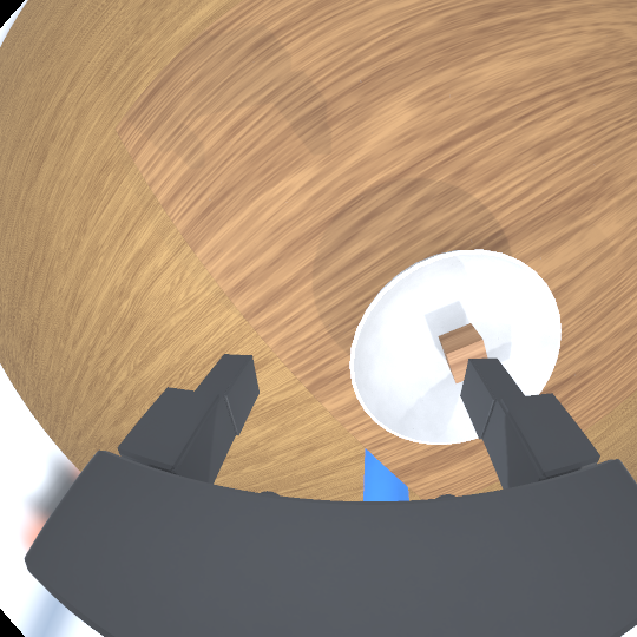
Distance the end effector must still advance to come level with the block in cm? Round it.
12 cm
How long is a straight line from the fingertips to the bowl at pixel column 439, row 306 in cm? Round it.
18 cm
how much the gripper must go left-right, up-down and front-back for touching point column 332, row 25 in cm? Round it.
3 cm to the left, then 26 cm up, then 16 cm forward
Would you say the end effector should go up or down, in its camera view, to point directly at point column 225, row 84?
Up
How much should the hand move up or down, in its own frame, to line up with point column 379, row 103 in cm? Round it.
16 cm up
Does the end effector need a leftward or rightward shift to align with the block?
Right
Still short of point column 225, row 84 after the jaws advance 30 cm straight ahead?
No
